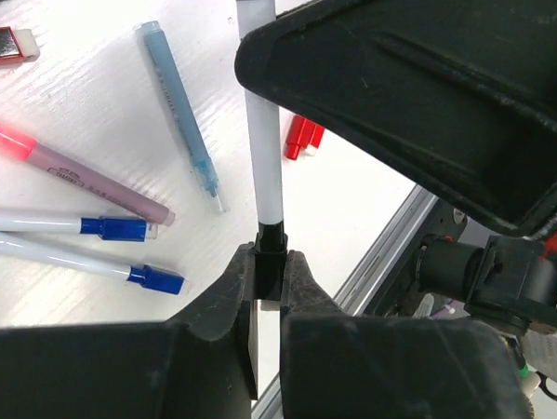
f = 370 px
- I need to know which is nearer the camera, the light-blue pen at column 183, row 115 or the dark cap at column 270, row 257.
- the dark cap
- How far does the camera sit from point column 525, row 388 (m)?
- 0.661m
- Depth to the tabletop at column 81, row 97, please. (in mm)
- 191mm
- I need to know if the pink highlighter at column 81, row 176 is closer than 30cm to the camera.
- yes
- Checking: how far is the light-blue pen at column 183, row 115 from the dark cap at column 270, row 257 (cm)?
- 12.8cm
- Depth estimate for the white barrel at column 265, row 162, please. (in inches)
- 4.5in
